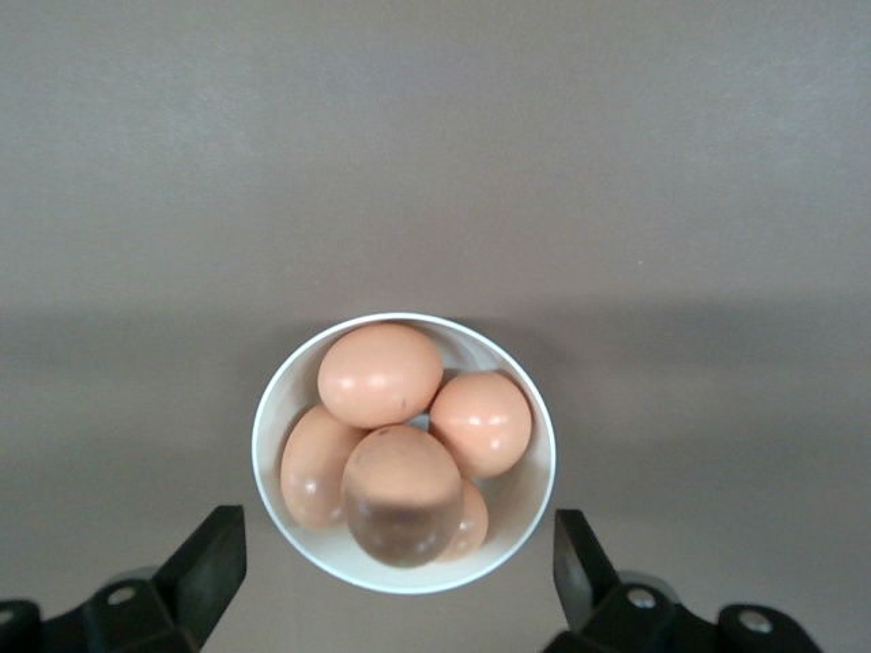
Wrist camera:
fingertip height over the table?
3.5 in

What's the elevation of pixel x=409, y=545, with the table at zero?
3.1 in

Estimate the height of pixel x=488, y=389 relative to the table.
1.7 in

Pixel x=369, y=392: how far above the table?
2.0 in

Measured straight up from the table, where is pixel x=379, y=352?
1.8 in

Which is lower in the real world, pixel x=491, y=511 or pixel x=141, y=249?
pixel x=141, y=249

